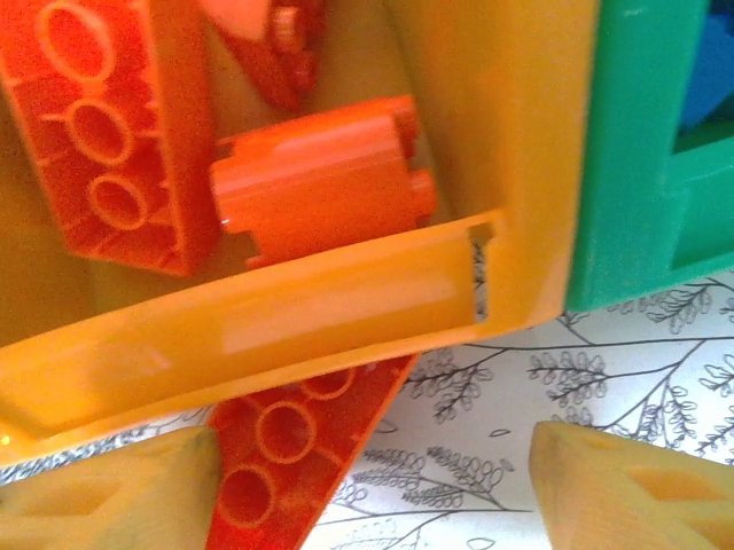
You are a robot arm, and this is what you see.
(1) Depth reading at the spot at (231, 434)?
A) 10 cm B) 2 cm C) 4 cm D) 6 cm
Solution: A)
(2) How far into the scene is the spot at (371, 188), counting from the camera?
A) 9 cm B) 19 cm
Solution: A)
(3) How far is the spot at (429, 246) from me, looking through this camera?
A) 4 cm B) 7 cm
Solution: B)
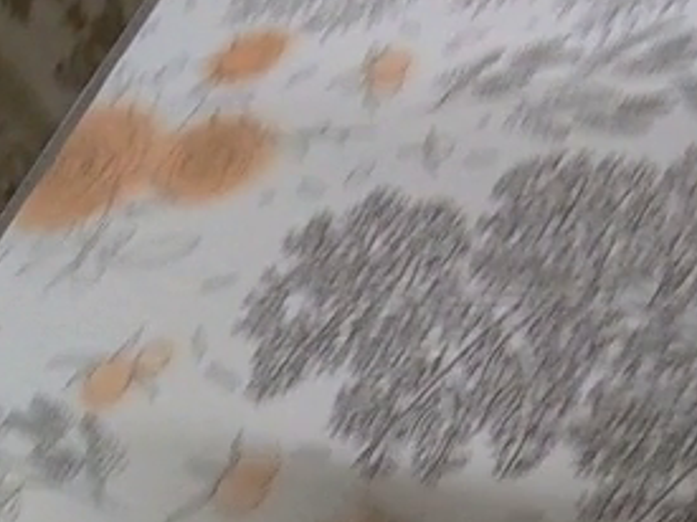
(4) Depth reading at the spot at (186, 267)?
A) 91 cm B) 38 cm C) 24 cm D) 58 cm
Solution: C)
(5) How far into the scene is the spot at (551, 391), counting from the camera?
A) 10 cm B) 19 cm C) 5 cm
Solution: B)
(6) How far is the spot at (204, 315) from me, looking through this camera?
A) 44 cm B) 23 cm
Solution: B)
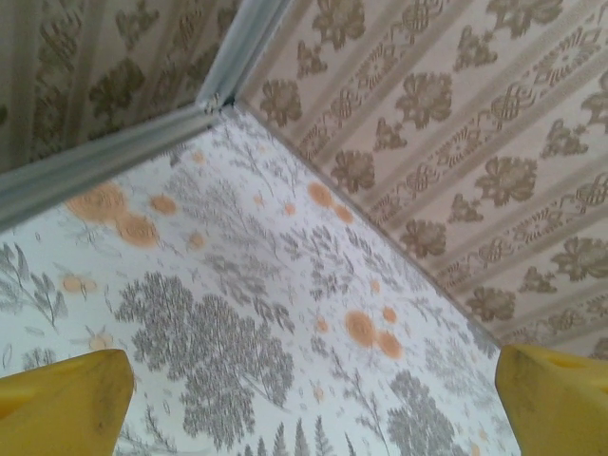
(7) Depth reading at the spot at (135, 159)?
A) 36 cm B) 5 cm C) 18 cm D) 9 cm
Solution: A)
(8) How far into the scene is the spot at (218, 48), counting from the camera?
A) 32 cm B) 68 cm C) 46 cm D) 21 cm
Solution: C)
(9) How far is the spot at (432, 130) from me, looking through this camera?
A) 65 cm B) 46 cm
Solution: B)
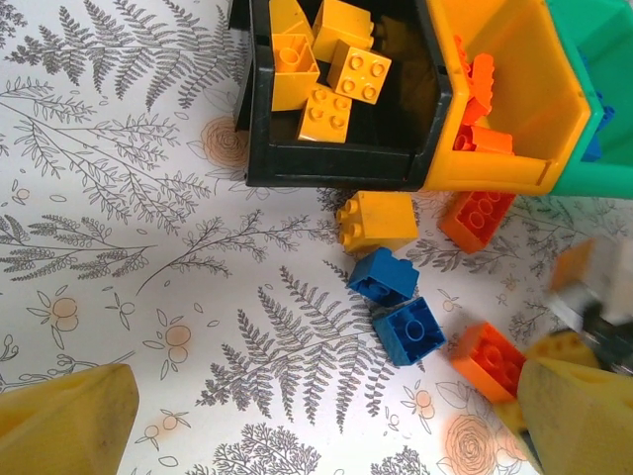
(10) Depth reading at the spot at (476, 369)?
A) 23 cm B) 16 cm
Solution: A)
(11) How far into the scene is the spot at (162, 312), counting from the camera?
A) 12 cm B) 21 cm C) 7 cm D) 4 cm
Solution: B)
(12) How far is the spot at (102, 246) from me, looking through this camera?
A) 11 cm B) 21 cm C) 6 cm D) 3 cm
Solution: B)
